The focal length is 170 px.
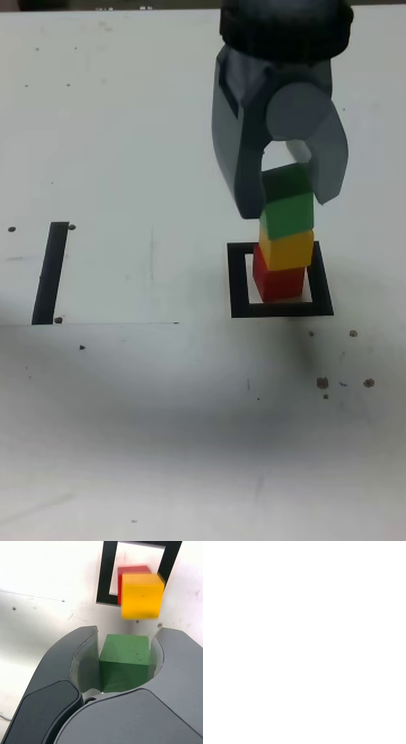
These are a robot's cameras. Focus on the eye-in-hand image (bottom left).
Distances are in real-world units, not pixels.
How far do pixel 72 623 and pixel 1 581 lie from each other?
12.8 cm

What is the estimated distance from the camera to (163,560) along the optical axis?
220 millimetres

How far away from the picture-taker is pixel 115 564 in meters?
0.227

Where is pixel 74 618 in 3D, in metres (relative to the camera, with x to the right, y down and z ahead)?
(-0.047, -0.041, 0.281)

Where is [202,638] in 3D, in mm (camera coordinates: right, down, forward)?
(174, -8, 288)

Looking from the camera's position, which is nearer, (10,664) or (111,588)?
(111,588)

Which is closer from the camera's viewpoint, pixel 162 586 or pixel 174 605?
pixel 162 586

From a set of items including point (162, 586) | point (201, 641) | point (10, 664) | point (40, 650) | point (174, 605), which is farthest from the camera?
point (10, 664)

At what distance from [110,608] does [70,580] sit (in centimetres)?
7.5

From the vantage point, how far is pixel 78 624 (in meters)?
0.287

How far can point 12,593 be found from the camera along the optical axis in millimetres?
261

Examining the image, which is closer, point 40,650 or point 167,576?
point 167,576

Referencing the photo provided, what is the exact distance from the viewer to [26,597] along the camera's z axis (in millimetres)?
264

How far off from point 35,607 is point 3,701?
0.330 meters

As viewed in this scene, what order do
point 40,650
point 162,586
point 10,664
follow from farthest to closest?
1. point 10,664
2. point 40,650
3. point 162,586

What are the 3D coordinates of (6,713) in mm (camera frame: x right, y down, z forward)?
(-289, 217, 490)

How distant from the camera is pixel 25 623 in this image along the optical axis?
0.964 ft

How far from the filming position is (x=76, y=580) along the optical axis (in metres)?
0.243

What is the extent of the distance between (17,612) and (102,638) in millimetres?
155

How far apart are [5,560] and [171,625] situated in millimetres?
274

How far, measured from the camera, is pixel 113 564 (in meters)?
0.227

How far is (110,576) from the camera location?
0.237 m

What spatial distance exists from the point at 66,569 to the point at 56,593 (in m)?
0.042
